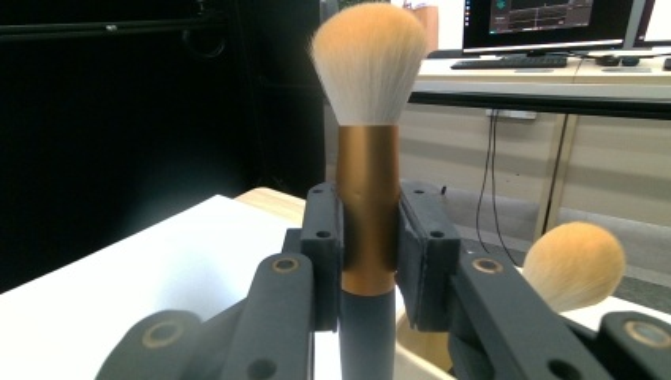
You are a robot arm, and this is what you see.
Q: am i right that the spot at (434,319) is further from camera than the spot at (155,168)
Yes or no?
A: no
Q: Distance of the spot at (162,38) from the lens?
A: 1.32 meters
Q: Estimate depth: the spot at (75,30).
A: 1.10 meters
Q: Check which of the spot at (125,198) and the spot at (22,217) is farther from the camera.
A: the spot at (125,198)
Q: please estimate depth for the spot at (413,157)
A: 1.59 meters
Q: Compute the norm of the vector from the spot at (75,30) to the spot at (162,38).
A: 0.29 meters
